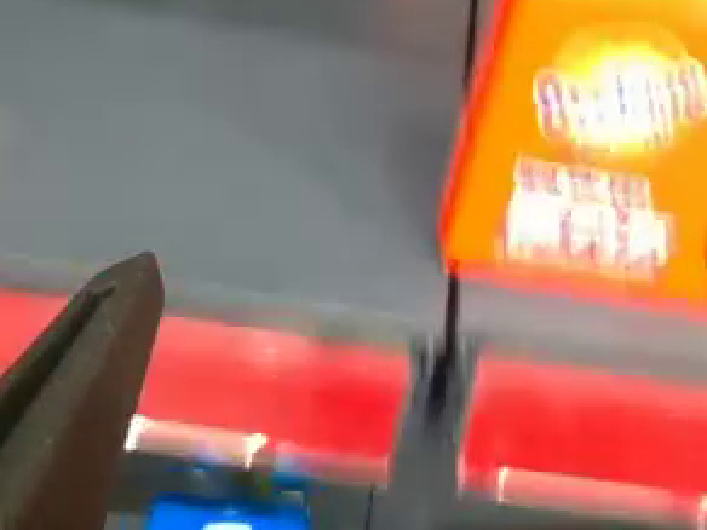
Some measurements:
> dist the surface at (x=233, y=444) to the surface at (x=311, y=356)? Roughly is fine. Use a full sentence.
The distance from the surface at (x=233, y=444) to the surface at (x=311, y=356) is 4 cm.
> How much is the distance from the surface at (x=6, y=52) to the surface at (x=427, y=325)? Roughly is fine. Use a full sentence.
Between the surface at (x=6, y=52) and the surface at (x=427, y=325), the distance is 19 cm.
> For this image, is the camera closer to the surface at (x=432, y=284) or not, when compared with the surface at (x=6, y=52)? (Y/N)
Y.
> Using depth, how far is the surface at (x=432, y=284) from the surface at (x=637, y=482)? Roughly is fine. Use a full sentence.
The vector from the surface at (x=432, y=284) to the surface at (x=637, y=482) has a length of 9 cm.
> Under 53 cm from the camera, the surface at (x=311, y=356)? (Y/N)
Y.
